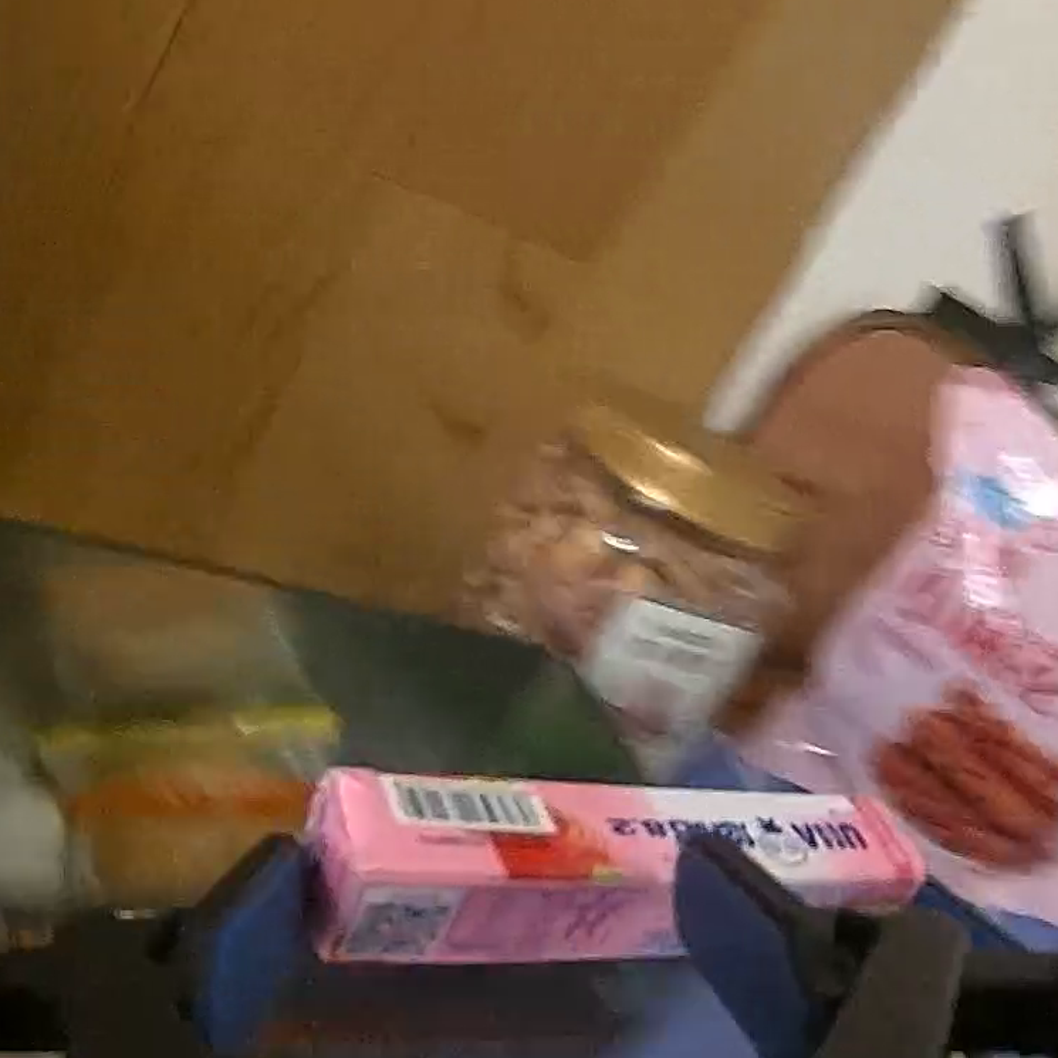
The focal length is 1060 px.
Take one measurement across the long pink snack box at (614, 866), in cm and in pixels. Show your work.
Actual size ≈ 2.7 cm
Edges: (611, 957), (618, 787)
Apparent size = √((618 − 611)² + (957 − 787)²) = 170 px
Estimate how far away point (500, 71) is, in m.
0.308
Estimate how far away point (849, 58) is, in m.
0.341
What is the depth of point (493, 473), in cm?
42.1
